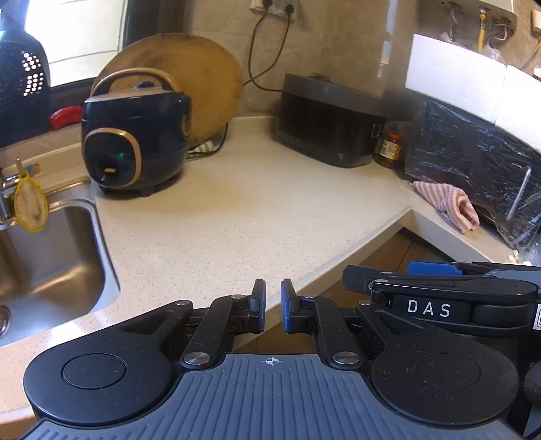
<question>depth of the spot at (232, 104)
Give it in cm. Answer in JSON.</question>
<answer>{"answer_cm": 62.2}</answer>
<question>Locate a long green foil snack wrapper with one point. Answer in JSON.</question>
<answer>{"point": null}</answer>
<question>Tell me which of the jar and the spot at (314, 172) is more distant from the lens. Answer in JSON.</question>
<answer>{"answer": "jar"}</answer>
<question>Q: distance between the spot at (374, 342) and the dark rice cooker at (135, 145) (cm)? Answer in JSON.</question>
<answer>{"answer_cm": 39.7}</answer>
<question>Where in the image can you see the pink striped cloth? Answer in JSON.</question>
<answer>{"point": [450, 203]}</answer>
